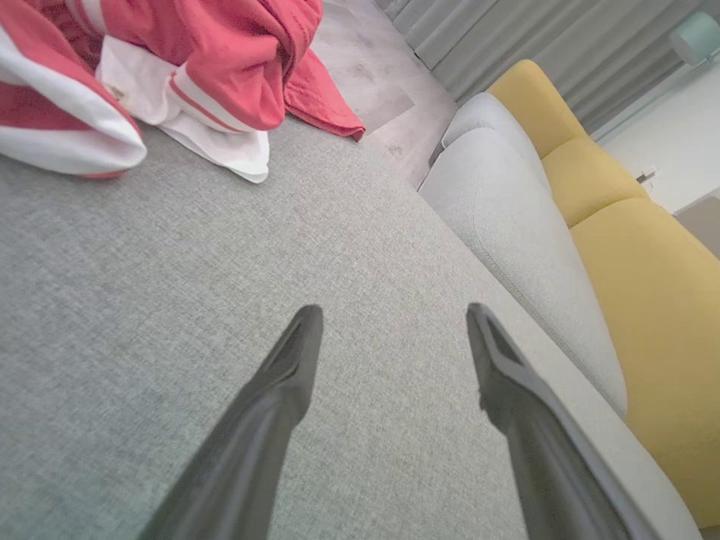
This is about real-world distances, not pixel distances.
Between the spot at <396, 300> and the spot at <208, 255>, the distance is 0.118 m.
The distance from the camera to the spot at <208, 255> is 0.168 m.
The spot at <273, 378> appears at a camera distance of 0.078 m.
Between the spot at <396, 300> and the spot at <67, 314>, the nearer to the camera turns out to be the spot at <67, 314>.
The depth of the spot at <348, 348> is 0.190 m.
